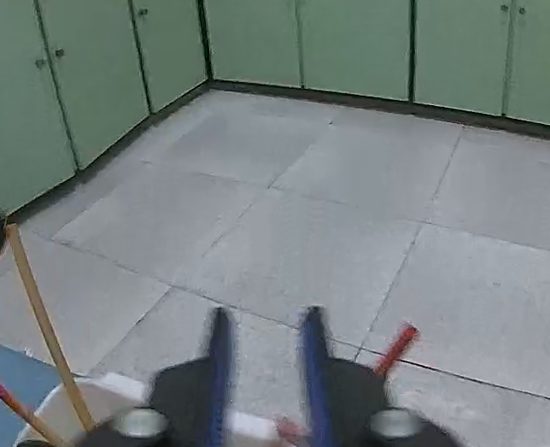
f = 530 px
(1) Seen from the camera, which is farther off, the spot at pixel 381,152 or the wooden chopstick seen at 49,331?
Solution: The spot at pixel 381,152, it's more distant.
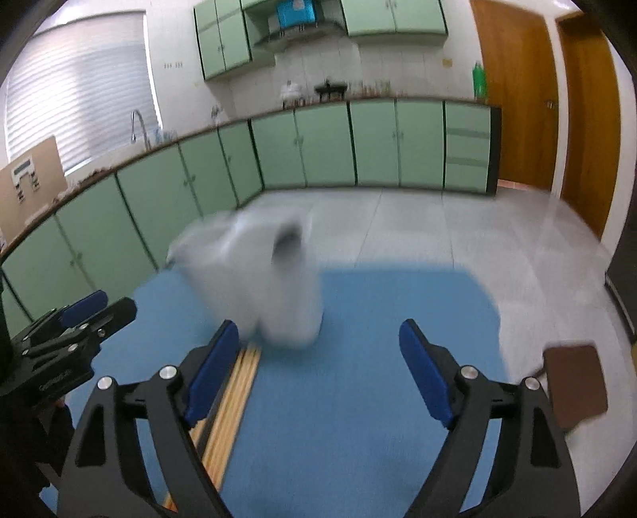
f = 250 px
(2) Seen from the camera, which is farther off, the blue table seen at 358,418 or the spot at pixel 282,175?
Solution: The spot at pixel 282,175, it's more distant.
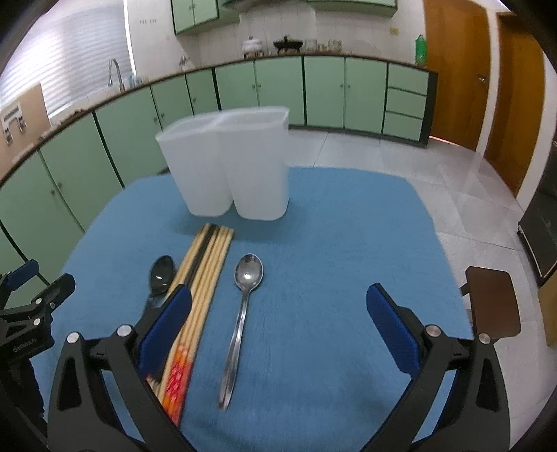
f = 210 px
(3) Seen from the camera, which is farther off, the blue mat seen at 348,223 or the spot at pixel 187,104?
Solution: The spot at pixel 187,104, it's more distant.
